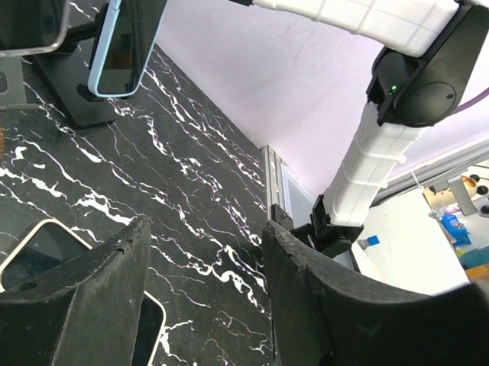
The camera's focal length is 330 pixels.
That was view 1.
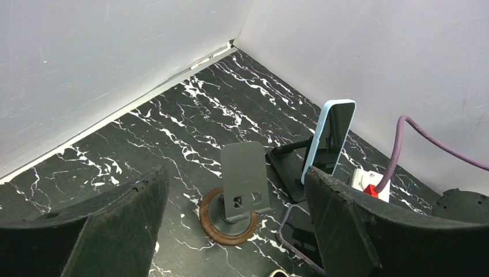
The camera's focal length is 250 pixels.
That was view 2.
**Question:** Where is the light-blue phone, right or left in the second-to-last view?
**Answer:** left

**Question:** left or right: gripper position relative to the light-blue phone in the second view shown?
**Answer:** left

